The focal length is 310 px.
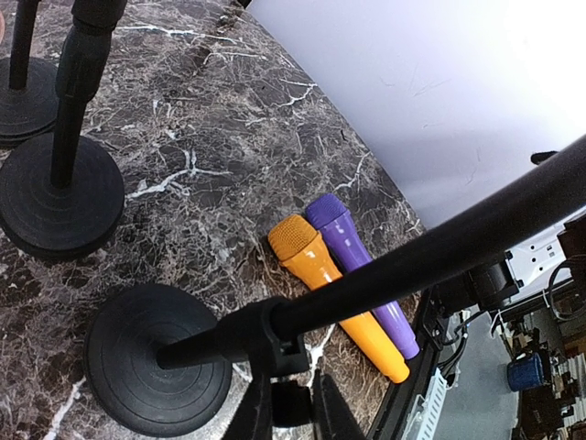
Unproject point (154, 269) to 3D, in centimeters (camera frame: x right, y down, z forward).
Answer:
(-10.3, 3.8, 23.1)

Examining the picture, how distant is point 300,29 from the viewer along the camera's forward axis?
62.7 centimetres

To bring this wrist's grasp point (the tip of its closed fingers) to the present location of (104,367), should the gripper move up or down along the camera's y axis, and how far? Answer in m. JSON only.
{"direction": "down", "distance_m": 0.037}

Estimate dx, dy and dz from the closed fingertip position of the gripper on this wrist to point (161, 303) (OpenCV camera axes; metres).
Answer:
(-0.090, 0.004, 0.113)

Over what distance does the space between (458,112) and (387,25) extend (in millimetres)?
227

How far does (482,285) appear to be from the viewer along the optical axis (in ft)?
1.315

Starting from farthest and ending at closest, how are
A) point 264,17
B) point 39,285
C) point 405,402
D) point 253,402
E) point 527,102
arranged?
point 264,17 > point 527,102 > point 405,402 > point 39,285 > point 253,402

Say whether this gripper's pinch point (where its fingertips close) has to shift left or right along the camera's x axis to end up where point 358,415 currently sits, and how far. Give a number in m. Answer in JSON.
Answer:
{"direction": "right", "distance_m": 0.074}

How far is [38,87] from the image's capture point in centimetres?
20.4

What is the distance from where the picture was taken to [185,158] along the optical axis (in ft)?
0.989

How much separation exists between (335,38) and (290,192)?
0.436 m

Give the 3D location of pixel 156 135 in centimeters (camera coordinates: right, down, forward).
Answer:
(-13.0, -8.6, 29.0)

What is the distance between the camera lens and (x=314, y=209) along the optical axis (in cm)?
34.6

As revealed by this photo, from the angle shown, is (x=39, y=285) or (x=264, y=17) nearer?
(x=39, y=285)

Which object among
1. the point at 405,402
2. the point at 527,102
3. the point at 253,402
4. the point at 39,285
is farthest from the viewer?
the point at 527,102

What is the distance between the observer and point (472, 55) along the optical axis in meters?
0.473

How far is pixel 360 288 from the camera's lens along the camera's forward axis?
7.9cm

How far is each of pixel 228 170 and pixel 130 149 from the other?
0.354 ft

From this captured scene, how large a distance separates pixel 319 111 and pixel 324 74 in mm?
175

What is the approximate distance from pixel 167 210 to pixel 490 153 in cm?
60.2

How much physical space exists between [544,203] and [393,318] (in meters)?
0.330

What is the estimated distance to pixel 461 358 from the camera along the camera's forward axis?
18.37 inches

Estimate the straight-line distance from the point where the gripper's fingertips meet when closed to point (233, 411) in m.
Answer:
0.158

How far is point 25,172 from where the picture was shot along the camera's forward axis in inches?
6.82

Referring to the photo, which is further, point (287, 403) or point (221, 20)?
point (221, 20)

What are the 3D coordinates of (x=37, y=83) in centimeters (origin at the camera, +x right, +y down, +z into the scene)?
(-22.5, -12.4, 20.4)

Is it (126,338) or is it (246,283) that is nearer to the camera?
(126,338)
